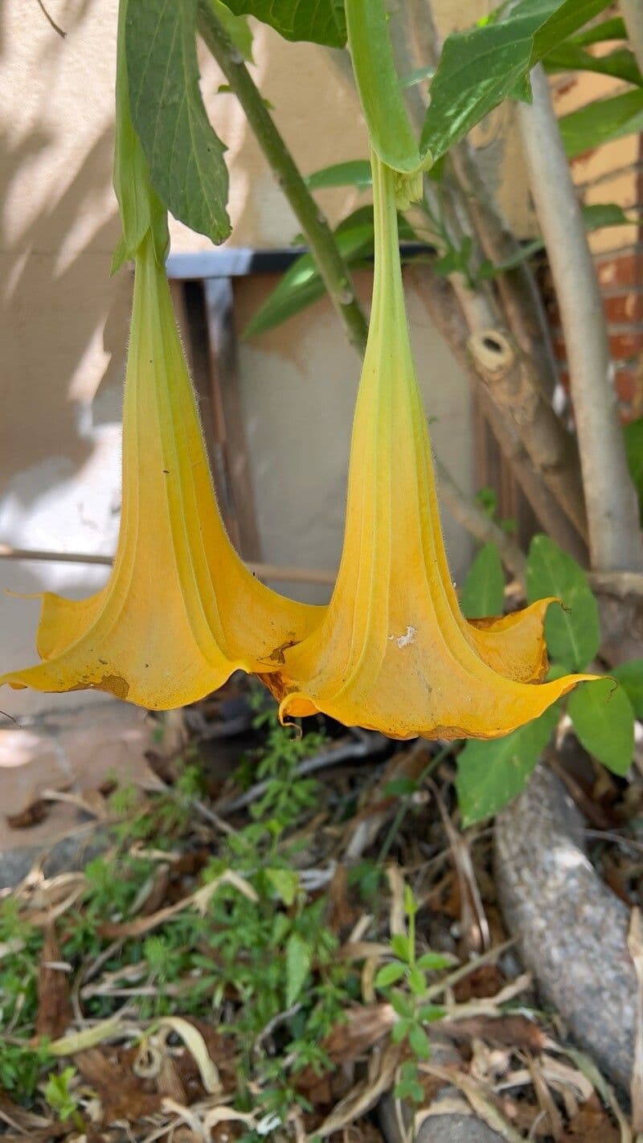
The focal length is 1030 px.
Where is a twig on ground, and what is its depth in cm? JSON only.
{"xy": [312, 767], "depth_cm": 85.9}
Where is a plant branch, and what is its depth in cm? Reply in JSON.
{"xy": [497, 421], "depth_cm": 73.6}
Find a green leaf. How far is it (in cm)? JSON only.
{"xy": [574, 598], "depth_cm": 60.8}
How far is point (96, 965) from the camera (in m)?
0.715
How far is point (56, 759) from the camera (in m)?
0.808
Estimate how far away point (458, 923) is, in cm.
72.6
